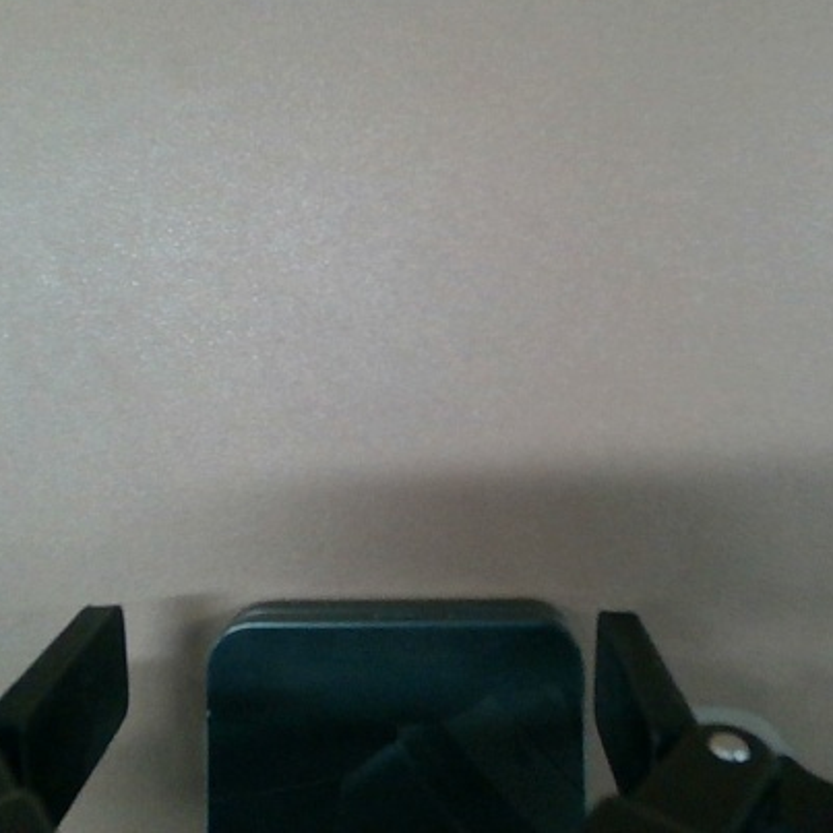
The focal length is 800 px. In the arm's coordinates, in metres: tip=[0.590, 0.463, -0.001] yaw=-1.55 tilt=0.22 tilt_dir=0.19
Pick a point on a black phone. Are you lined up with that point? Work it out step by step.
Black phone: pixel (397, 707)
Spot straight below the gripper: (368, 631)
Gap right in the picture: about 0.007 m
Gap up in the picture: about -0.012 m
Picture right, in the arm's axes = (cos(yaw), sin(yaw)) = (cos(-1.55), sin(-1.55)) = (0.021, -1.000)
Picture up, in the arm's axes = (-sin(yaw), cos(yaw)) = (1.000, 0.021)
Move = gap right * picture right + gap up * picture up = 0.007 * (0.021, -1.000) + (-0.012) * (1.000, 0.021) = (-0.012, -0.007) m
Goal = tip + move = (0.590, 0.463) + (-0.012, -0.007) = (0.578, 0.456) m
Distance to move = sqrt((-0.012)^2 + (-0.007)^2) = 0.014 m
Lined up (within 0.02 m)? 0.014 < 0.02, so yes
